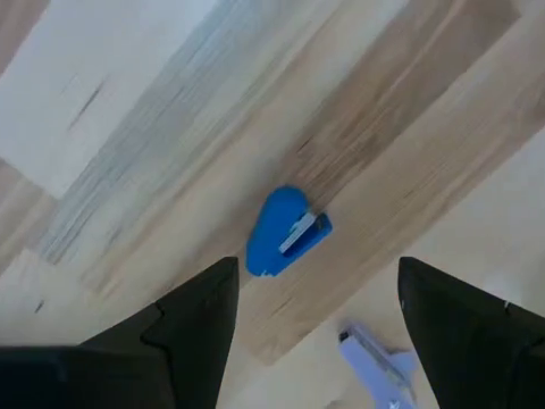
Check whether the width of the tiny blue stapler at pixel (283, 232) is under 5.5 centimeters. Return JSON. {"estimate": true}
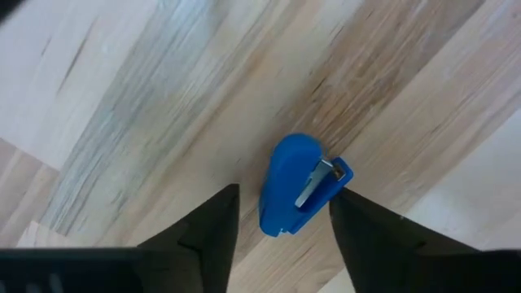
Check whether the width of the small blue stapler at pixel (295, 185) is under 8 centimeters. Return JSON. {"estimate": true}
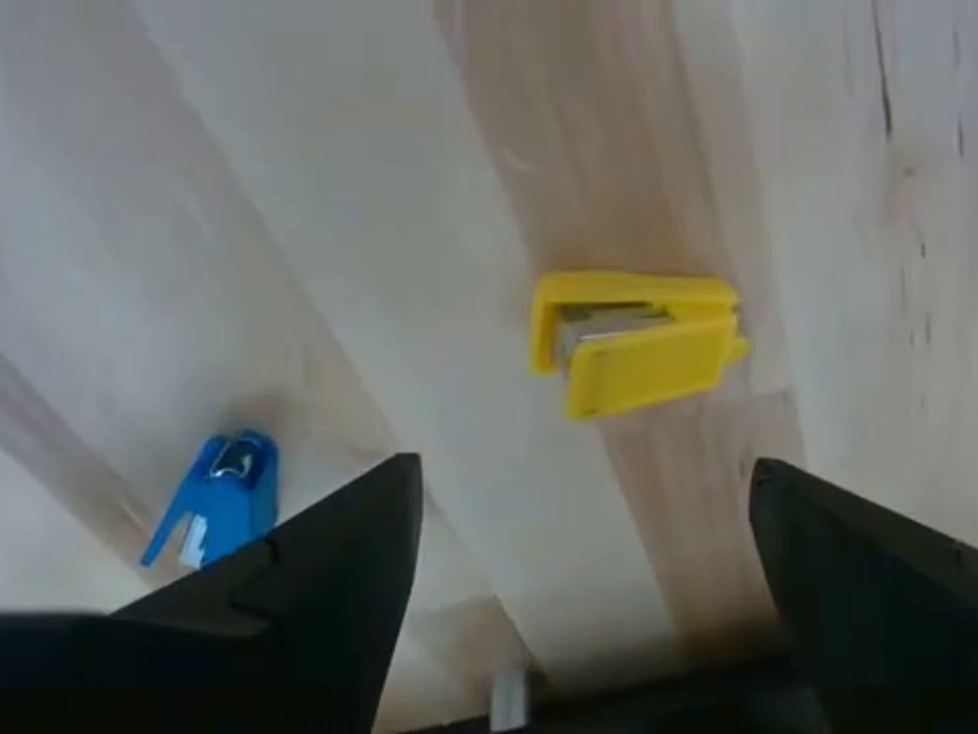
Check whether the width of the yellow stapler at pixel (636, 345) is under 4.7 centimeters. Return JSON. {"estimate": true}
